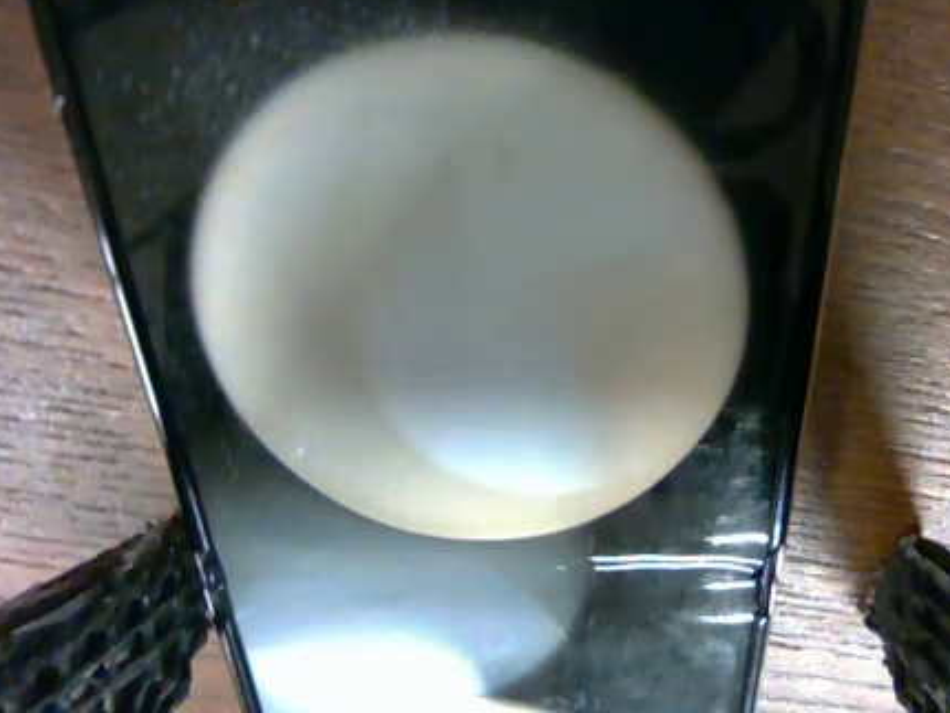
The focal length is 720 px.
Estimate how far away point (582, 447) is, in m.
0.078
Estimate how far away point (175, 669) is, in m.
0.087
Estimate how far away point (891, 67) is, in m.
0.073
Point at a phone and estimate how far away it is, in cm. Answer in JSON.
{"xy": [597, 616], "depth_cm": 9.4}
